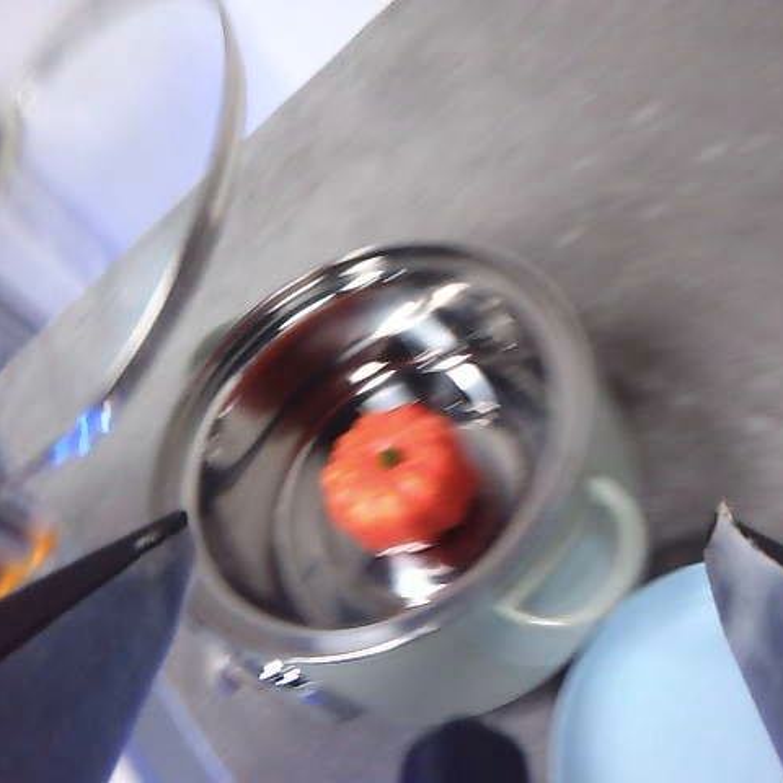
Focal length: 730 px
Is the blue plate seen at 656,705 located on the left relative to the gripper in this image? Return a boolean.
False
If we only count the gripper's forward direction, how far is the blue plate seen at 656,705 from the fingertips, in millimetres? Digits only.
170
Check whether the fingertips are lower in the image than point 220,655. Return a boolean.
False
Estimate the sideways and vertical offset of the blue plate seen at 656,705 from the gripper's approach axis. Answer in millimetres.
right 101, down 207
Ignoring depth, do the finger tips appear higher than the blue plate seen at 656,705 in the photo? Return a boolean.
True
